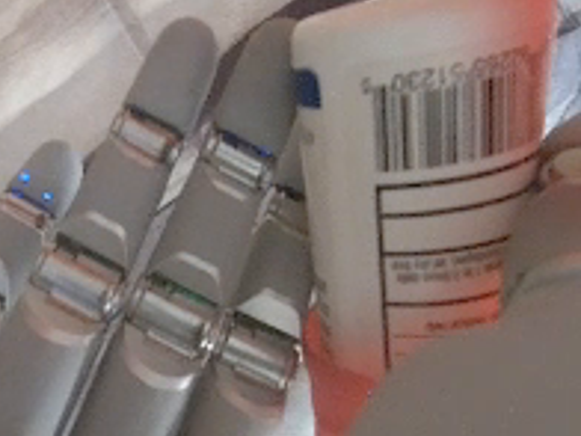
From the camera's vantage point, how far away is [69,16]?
0.531 m

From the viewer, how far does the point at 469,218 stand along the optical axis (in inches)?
4.21

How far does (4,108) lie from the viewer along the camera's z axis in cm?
51.7

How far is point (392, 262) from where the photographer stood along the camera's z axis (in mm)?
111

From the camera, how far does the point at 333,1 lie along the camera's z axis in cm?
59.0

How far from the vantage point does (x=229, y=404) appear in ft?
0.347

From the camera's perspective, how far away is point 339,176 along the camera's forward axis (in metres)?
0.109

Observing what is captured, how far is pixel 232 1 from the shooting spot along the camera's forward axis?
1.868 feet

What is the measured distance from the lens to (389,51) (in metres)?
0.101
